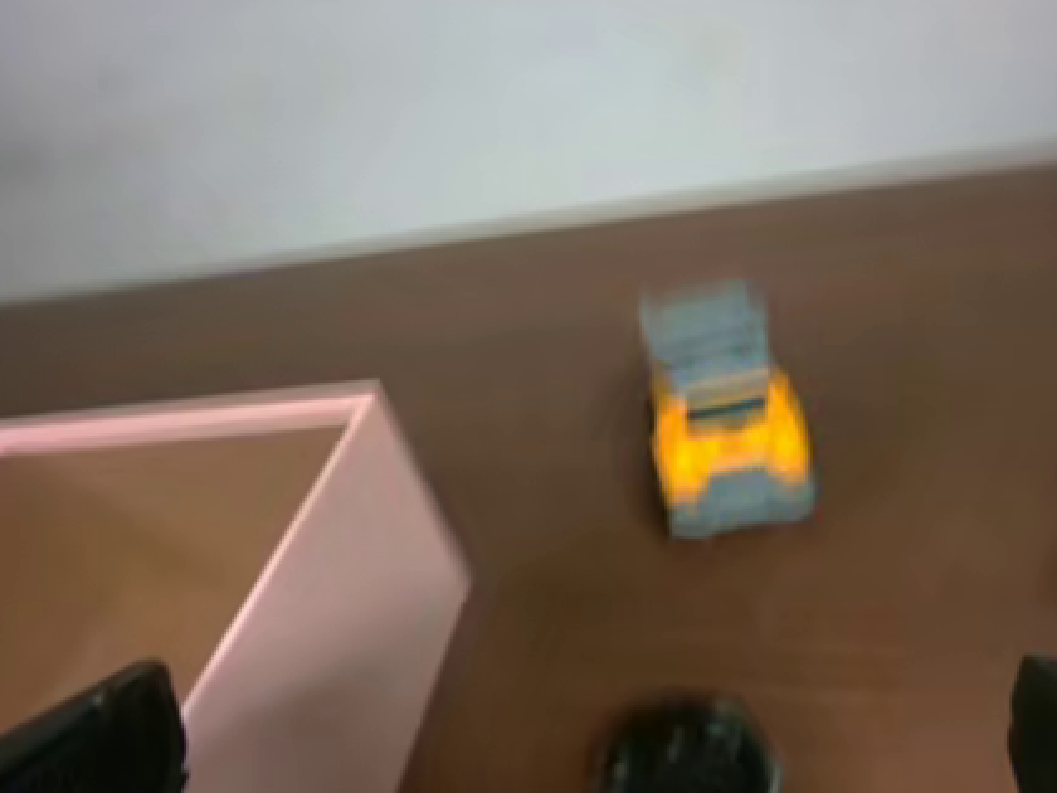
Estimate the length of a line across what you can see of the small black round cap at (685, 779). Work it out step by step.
Real size ≈ 5.3 cm
Edge pixels: (592, 779), (778, 779)
Apparent size = 778 − 592 = 186 px
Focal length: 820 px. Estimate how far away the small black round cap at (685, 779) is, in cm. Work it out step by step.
Depth = focal length × real size / apparent size = 820 × 5.3 / 186 = 23.4 cm
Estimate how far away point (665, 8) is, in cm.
54.2
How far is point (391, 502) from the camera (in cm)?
28.8
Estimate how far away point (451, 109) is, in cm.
61.1
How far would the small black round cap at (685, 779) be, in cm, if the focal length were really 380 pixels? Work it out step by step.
Depth = focal length × real size / apparent size = 380 × 5.3 / 186 = 10.8 cm
